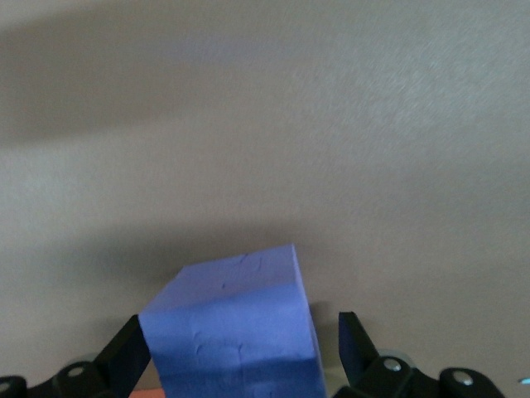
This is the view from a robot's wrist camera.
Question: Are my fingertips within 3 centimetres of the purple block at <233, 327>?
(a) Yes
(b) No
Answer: (b) No

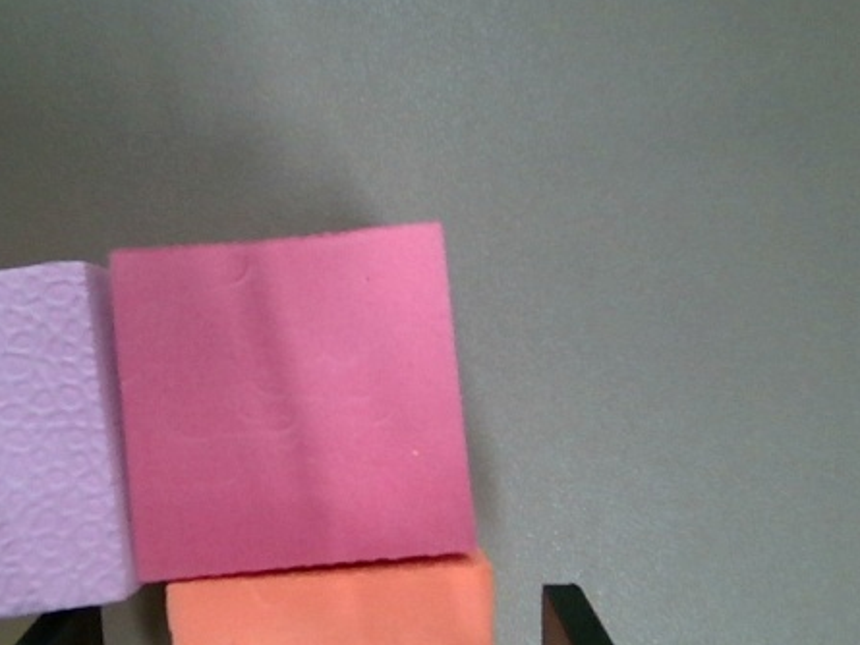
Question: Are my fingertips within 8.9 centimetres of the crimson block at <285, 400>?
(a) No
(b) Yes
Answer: (b) Yes

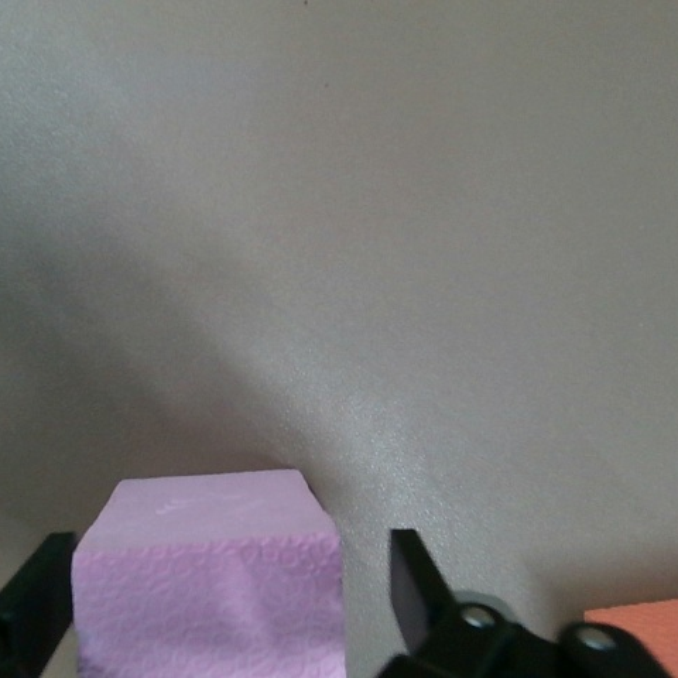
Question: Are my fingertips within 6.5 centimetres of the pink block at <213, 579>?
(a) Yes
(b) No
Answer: (a) Yes

